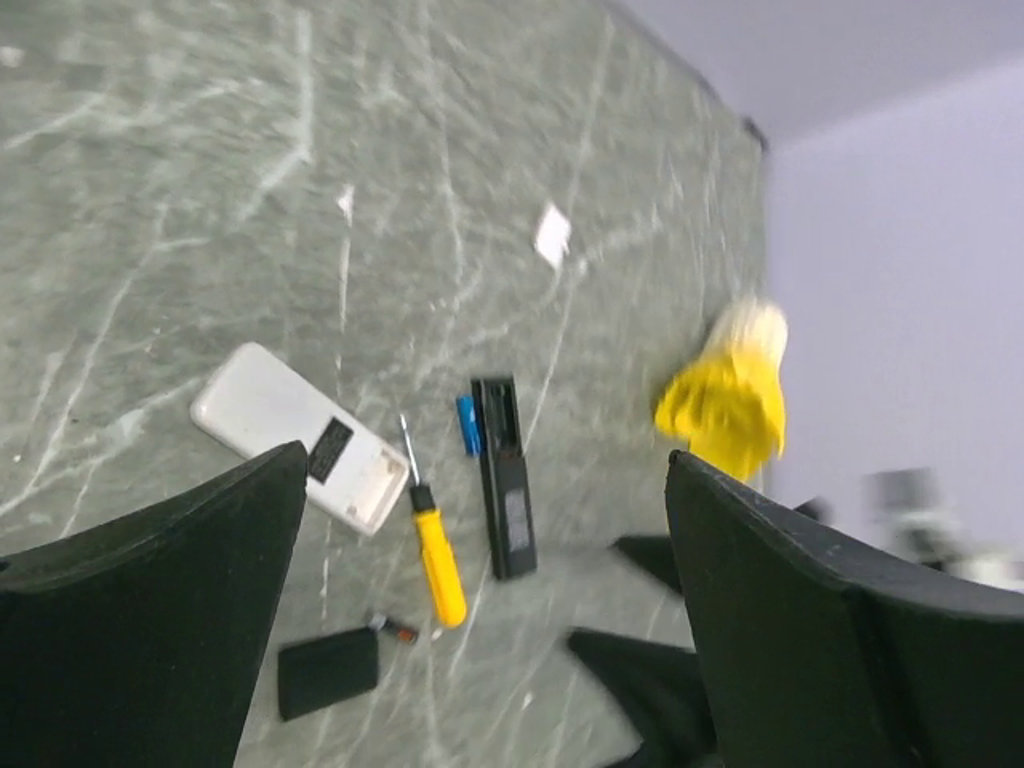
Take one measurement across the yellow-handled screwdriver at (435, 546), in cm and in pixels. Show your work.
True size ≈ 14.6 cm
Endpoints: (402, 414), (455, 625)
Size in pixels = √((455 − 402)² + (625 − 414)²) = 218 px
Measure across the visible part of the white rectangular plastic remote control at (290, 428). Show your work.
True size ≈ 13.2 cm
Endpoints: (214, 375), (395, 501)
Size in pixels = √((395 − 214)² + (501 − 375)²) = 221 px
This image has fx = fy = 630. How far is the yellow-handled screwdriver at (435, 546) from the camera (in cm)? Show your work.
Distance = focal length × true size ÷ size in pixels = 630 × 14.6 ÷ 218 = 42.2 cm
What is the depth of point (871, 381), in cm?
74.4
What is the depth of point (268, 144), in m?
0.37
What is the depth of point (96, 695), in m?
0.07
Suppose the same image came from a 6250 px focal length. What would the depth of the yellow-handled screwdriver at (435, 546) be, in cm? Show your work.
Distance = focal length × true size ÷ size in pixels = 6250 × 14.6 ÷ 218 = 418.6 cm
